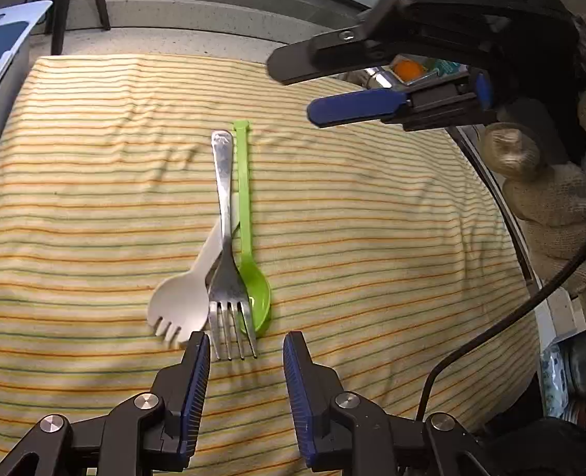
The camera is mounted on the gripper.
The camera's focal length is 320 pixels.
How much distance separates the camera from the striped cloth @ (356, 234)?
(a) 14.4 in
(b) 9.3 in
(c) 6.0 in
b
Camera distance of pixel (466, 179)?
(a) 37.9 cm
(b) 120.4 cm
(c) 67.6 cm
a
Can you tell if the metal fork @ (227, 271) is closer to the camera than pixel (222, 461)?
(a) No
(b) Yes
a
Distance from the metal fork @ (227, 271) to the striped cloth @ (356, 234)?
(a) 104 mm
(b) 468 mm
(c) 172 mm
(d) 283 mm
a
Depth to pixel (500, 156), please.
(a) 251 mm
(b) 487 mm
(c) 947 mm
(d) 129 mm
d
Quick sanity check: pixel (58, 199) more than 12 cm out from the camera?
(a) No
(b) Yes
b
